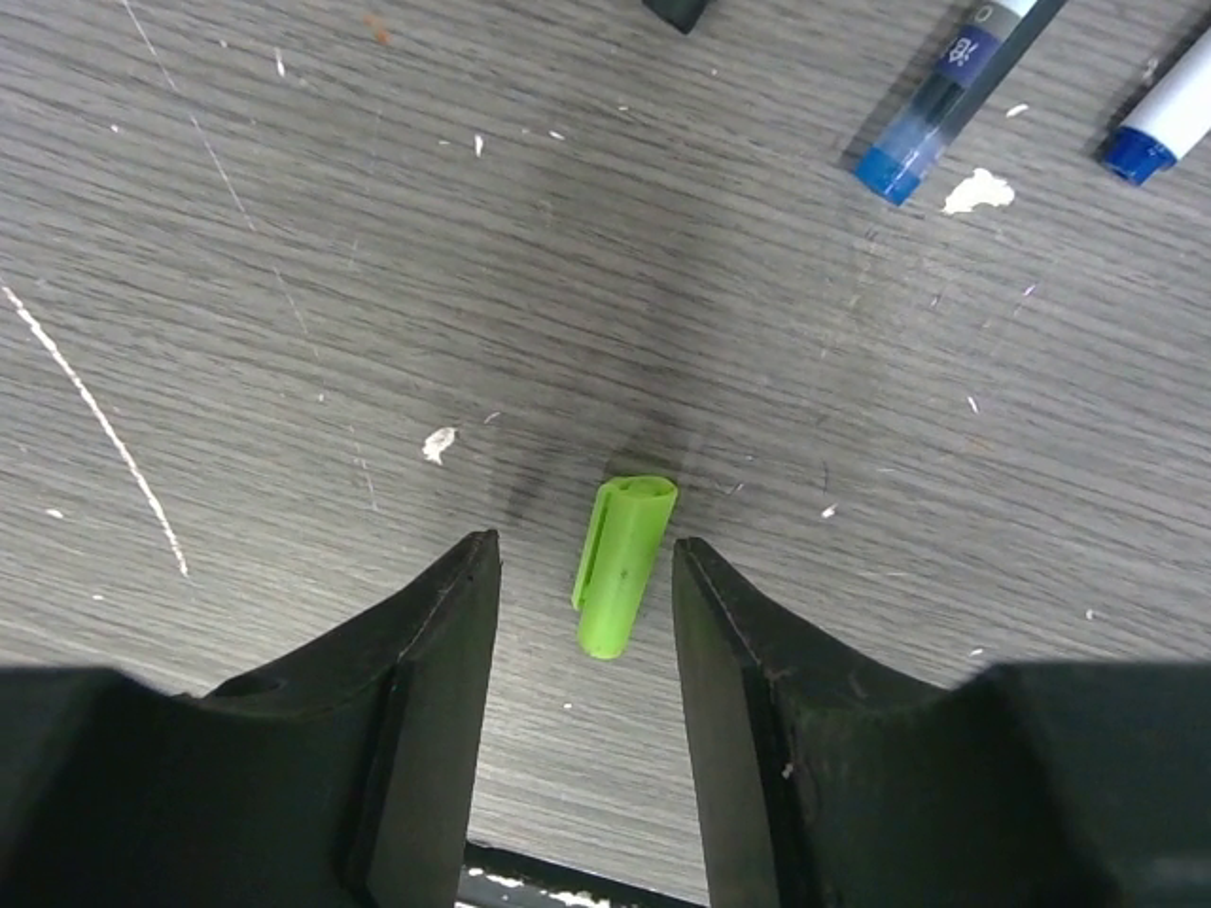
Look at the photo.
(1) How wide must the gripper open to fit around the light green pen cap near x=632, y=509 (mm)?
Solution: 14 mm
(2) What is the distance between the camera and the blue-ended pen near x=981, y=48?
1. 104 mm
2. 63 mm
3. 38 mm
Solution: 1
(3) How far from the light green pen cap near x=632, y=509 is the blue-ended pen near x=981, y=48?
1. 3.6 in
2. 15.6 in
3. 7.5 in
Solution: 1
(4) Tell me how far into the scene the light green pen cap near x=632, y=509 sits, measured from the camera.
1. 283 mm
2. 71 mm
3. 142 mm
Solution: 3
